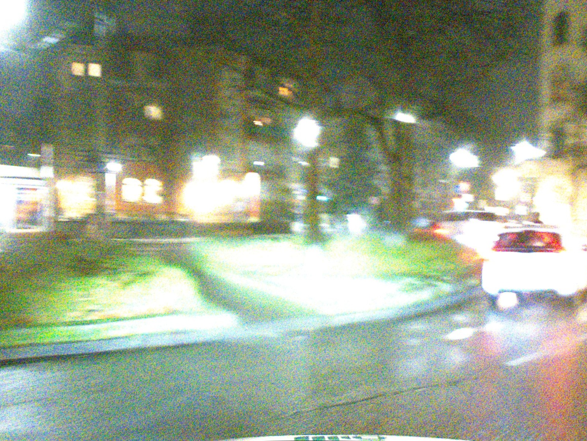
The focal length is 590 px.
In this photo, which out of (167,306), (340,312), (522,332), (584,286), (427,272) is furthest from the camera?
(427,272)

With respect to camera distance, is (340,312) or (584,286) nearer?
(340,312)

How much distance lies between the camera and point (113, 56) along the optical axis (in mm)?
9160

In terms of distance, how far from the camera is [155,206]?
199 ft

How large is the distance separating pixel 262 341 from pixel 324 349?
3.03 ft

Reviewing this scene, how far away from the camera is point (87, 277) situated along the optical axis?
29.9 feet

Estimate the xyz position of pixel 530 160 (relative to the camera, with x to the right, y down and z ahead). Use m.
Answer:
(15.96, -3.87, 39.41)

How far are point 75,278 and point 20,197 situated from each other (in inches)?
621

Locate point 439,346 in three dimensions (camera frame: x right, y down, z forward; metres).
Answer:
(1.78, 1.46, 7.18)

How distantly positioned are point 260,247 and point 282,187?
2059 inches

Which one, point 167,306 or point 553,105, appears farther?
point 553,105

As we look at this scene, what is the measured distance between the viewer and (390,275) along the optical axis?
13104 millimetres

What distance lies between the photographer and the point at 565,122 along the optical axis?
121ft

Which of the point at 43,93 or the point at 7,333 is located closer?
the point at 7,333

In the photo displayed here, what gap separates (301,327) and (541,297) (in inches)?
192

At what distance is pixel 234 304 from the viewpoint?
9633mm

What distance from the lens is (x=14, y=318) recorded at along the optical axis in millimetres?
6836

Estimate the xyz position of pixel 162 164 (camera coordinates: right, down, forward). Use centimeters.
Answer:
(-1329, -541, 6044)

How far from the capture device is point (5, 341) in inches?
254

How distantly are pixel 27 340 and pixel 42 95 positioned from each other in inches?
196

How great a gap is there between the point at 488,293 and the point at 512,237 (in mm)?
1089

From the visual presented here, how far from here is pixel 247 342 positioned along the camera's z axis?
770 cm

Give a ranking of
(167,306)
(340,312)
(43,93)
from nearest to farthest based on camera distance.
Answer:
1. (167,306)
2. (340,312)
3. (43,93)
